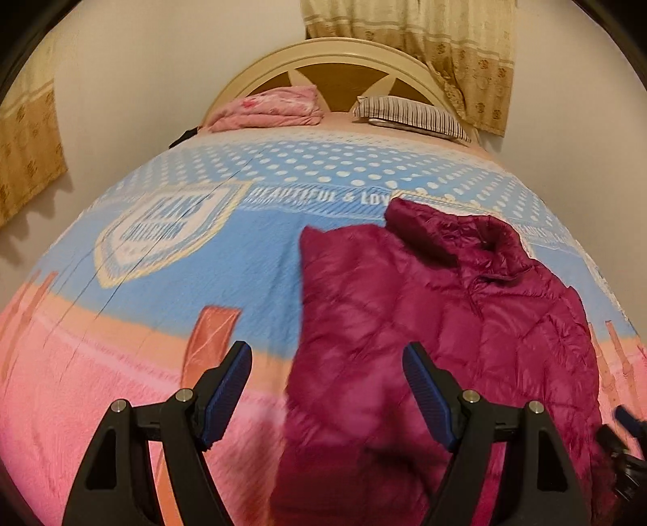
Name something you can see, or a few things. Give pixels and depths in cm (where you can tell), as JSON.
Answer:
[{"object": "crumpled pink floral cloth", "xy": [267, 107], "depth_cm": 98.1}, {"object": "magenta quilted puffer jacket", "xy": [445, 324], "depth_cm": 23.3}, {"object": "beige patterned curtain", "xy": [437, 49]}, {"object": "striped grey-and-white pillow", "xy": [409, 115], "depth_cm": 104.5}, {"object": "cream arched wooden headboard", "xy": [324, 57]}]

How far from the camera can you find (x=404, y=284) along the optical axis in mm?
257

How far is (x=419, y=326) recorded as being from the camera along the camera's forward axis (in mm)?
225

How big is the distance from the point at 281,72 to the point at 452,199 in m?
1.415

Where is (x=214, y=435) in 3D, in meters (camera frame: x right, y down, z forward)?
(-0.037, 0.052, 0.064)

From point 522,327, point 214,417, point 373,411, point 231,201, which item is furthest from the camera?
point 231,201

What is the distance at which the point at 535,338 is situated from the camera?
212 mm

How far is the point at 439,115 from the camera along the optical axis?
102.7cm

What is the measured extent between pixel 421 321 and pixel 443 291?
0.213 ft

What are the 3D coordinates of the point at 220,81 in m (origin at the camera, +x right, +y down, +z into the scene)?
(-0.719, -1.349, 1.196)

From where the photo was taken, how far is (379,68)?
1.090m

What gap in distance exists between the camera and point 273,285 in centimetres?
29.6

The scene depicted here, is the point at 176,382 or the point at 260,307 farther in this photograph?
the point at 260,307

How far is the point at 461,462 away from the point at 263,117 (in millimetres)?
1292

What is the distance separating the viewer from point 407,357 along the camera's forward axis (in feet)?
0.350

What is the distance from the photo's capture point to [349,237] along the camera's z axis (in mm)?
305

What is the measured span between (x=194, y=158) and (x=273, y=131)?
1.275ft

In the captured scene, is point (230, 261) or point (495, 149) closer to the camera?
point (230, 261)
